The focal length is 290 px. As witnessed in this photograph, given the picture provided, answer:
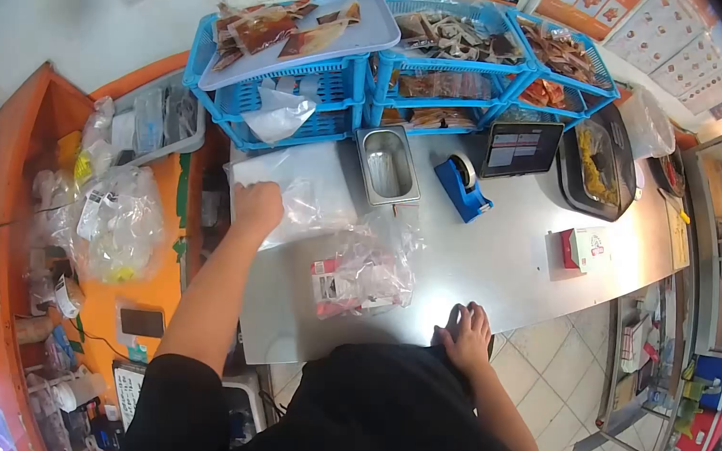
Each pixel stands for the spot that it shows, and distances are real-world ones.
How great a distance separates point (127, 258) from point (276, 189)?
41.6 centimetres

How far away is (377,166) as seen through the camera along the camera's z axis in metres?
0.712

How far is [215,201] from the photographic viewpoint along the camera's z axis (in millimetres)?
1271

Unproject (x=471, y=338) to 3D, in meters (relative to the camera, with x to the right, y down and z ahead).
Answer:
(0.245, 0.238, 0.570)

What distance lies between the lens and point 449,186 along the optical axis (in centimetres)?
69.6

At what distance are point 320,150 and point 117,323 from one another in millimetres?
761

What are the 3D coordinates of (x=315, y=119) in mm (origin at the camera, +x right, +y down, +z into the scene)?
(-114, -280, 727)

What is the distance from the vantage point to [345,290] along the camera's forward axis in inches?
22.70

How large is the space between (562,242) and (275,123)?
0.809 meters

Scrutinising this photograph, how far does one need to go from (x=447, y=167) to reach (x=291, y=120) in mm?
372

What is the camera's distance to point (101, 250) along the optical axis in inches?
19.17

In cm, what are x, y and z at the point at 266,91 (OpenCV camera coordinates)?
(-19.1, -28.5, 54.7)

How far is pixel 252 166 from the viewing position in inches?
26.32

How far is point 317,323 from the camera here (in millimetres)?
630

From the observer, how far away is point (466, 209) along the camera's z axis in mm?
670

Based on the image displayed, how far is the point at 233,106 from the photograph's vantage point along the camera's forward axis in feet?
1.809
